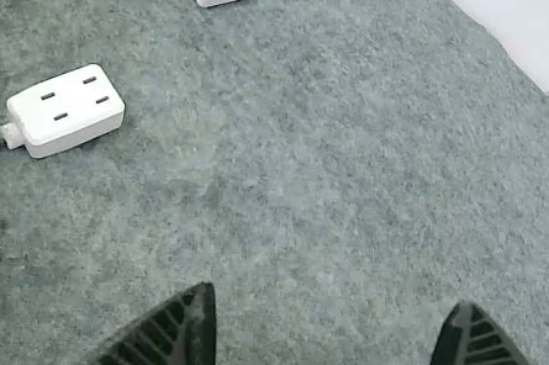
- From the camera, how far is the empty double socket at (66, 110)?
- 10.3in
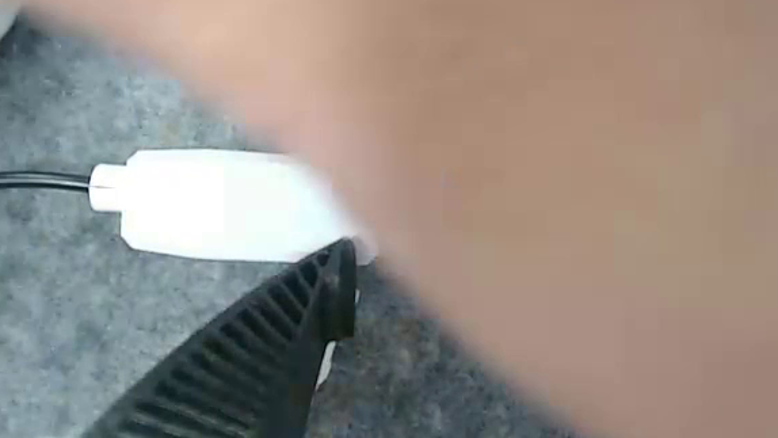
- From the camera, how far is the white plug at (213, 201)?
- 5.4in
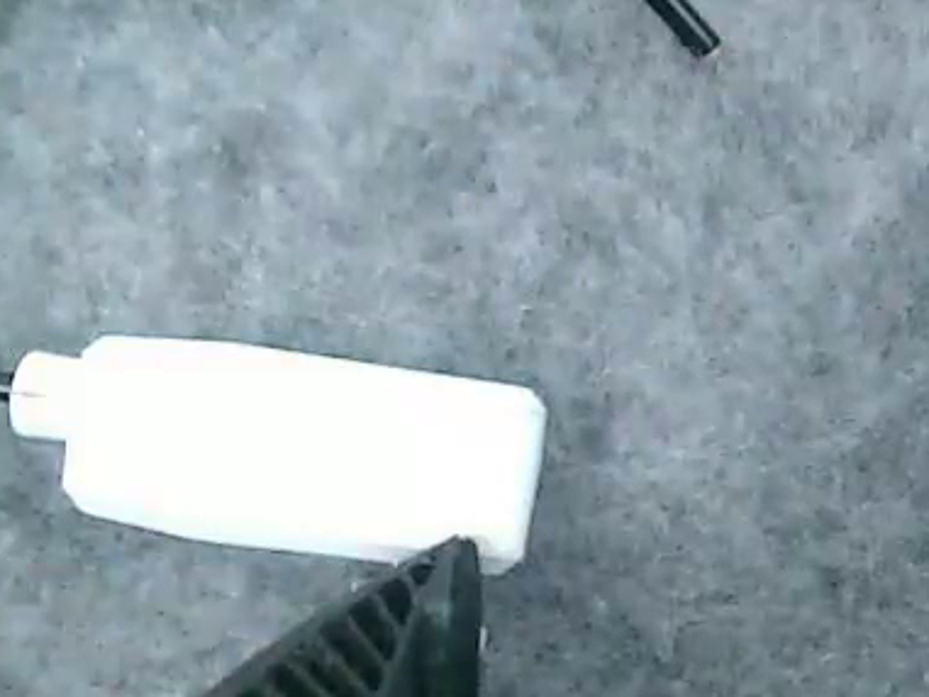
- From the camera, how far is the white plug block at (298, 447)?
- 5.1in
